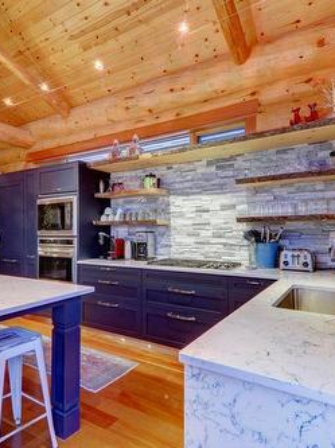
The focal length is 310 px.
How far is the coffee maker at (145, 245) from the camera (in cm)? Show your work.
Endpoints: (144, 230), (144, 260)
Real size ≈ 37.0 cm
Size in pixels = 260 - 230 = 30 px
Distance = focal length · real size / size in pixels = 310 · 37.0 / 30 = 382.3 cm
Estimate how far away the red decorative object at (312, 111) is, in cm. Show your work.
Endpoints: (311, 103), (311, 121)
Real size ≈ 15.6 cm
Size in pixels = 121 - 103 = 18 px
Distance = focal length · real size / size in pixels = 310 · 15.6 / 18 = 268.7 cm
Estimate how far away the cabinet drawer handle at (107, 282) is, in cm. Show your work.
Endpoints: (97, 281), (119, 283)
Real size ≈ 24.3 cm
Size in pixels = √((119 - 97)² + (283 - 281)²) = 22 px
Distance = focal length · real size / size in pixels = 310 · 24.3 / 22 = 342.4 cm
